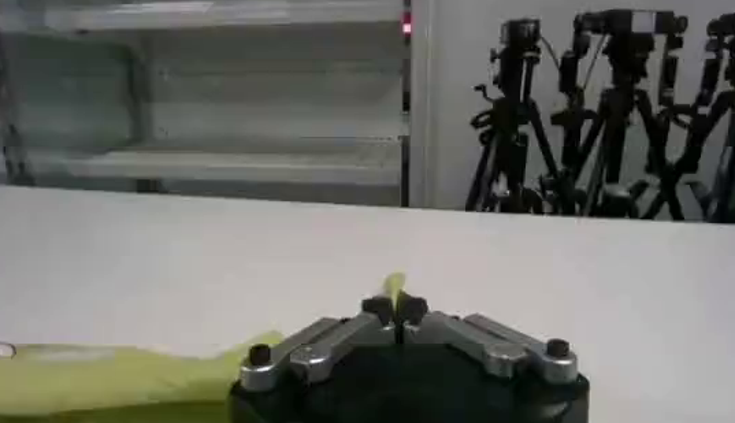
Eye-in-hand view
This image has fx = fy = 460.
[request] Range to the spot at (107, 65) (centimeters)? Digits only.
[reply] 137.8
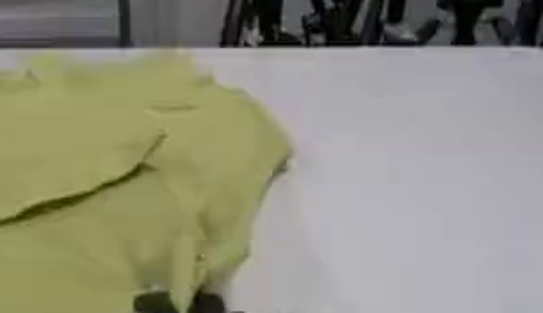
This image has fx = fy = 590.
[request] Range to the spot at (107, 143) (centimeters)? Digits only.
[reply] 35.8
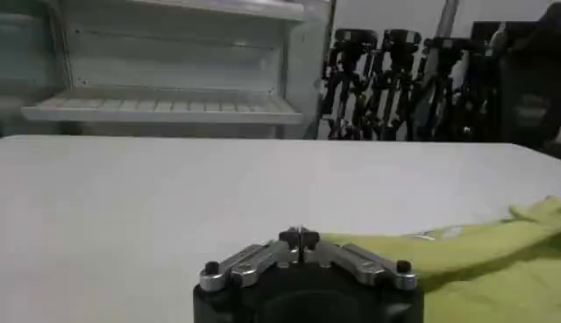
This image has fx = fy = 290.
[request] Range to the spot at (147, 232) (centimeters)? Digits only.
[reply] 30.9
